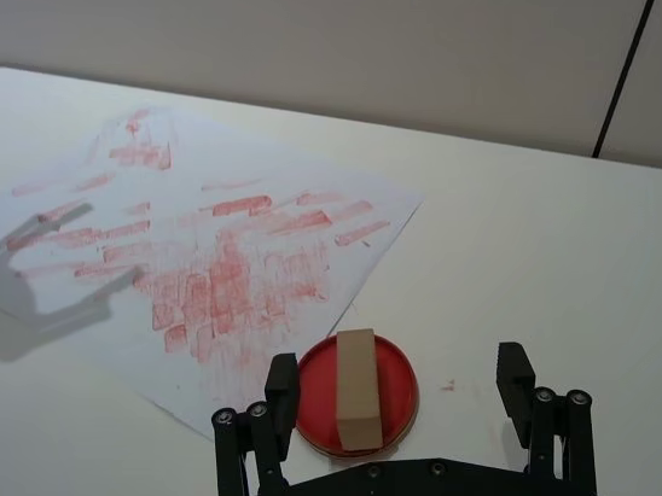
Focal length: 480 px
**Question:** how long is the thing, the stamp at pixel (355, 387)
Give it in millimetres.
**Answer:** 53 mm.

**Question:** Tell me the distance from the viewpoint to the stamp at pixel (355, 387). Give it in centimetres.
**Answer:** 20.2 cm.

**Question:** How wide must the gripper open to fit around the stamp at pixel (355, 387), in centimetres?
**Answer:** 1.8 cm.

